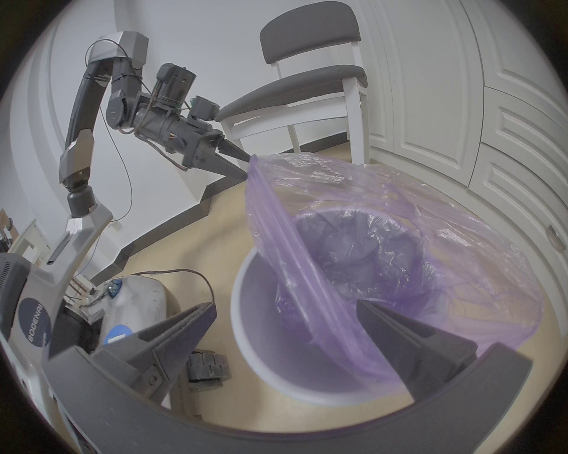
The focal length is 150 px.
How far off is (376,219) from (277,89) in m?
0.294

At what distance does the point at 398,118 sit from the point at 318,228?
721 mm

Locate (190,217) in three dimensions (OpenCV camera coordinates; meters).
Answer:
(-0.567, -0.057, 0.844)

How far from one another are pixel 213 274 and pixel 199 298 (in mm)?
101

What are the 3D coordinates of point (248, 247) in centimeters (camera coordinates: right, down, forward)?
(-13.1, 7.6, 56.6)

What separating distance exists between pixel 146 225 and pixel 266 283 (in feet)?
3.350

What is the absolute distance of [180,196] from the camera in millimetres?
760

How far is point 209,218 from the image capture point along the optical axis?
0.836 m

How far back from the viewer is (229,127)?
1.188ft

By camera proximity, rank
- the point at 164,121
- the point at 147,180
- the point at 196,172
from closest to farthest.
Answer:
the point at 164,121
the point at 147,180
the point at 196,172

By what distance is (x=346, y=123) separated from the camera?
1044mm

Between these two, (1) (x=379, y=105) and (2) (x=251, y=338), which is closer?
(2) (x=251, y=338)

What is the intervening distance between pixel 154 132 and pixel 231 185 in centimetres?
96.4

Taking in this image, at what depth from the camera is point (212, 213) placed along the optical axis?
87.0cm

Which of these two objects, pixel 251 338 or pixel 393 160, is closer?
pixel 251 338

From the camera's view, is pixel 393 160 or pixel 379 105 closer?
pixel 379 105

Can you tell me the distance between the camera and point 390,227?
0.170 meters

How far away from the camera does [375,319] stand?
0.066 m

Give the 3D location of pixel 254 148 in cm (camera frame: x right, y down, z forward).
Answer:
(-20.4, -55.7, 100.5)

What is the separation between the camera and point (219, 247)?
0.615 metres

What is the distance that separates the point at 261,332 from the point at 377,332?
0.130 metres

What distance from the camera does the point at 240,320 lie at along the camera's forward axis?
13.8 cm

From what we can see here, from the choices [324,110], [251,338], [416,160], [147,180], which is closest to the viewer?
[251,338]
